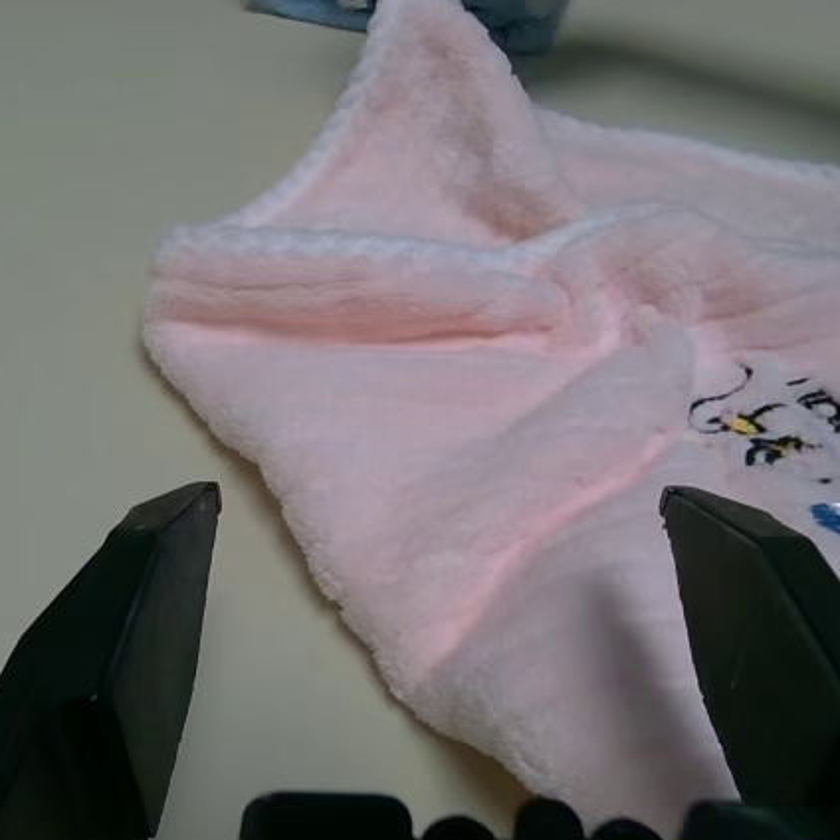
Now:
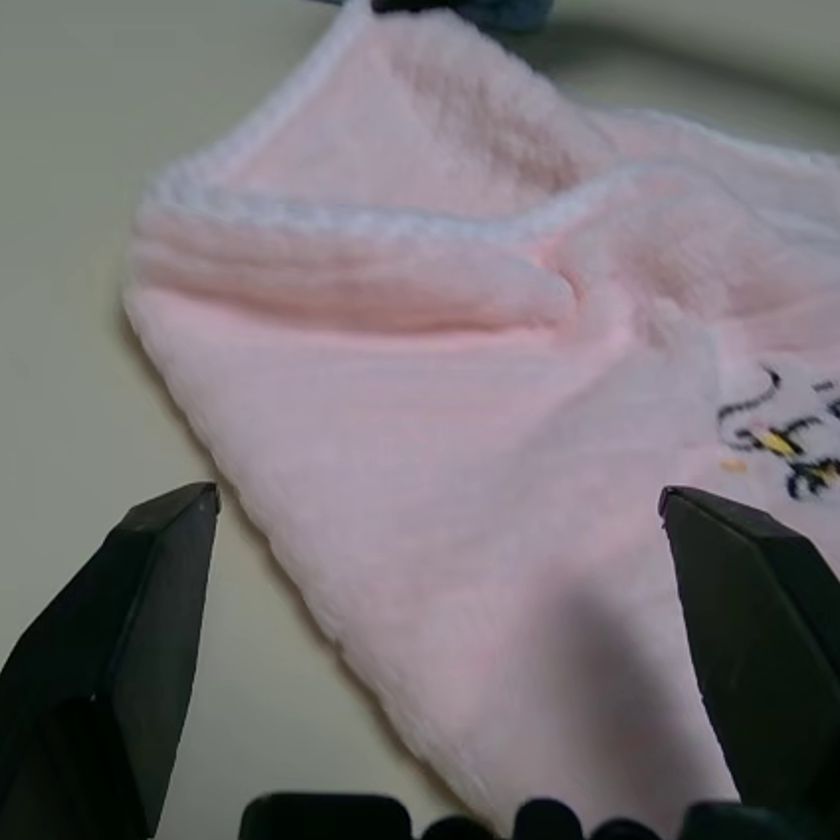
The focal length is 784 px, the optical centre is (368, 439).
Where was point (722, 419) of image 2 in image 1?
[694, 408]
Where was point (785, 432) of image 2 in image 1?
[751, 416]
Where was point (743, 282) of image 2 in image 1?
[720, 287]
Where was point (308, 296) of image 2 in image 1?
[319, 309]
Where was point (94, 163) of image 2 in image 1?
[132, 193]
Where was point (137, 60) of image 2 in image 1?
[171, 96]
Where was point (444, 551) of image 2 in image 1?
[435, 531]
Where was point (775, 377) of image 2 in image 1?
[749, 371]
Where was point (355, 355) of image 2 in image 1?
[361, 361]
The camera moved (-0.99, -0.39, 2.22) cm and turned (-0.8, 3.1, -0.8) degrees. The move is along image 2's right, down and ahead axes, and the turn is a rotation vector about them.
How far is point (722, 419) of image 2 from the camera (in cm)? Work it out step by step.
Same point in image 1: (694, 408)
Lens distortion: small
With the camera's turn undone = (694, 408) rotated by (0.8, -3.1, 0.8) degrees = (646, 402)
Shift in x = 646 - 722 = -76 px
Pixels from centre = 646 - 368 = 278 px
Depth = (focal length · move right - pixels from centre · move ahead) / shift = (784 · (-0.99) - 278 · 2.22) / (-76) = (-776.16 - 617.16) / (-76) = -1393.32 / (-76) = 18.3 cm
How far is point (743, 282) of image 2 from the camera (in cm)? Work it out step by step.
Same point in image 1: (720, 287)
Lens distortion: small
With the camera's turn undone = (720, 287) rotated by (0.8, -3.1, 0.8) degrees = (673, 284)
Shift in x = 673 - 743 = -70 px
Pixels from centre = 673 - 368 = 305 px
Depth = (focal length · move right - pixels from centre · move ahead) / shift = (784 · (-0.99) - 305 · 2.22) / (-70) = (-776.16 - 677.1) / (-70) = -1453.26 / (-70) = 20.8 cm
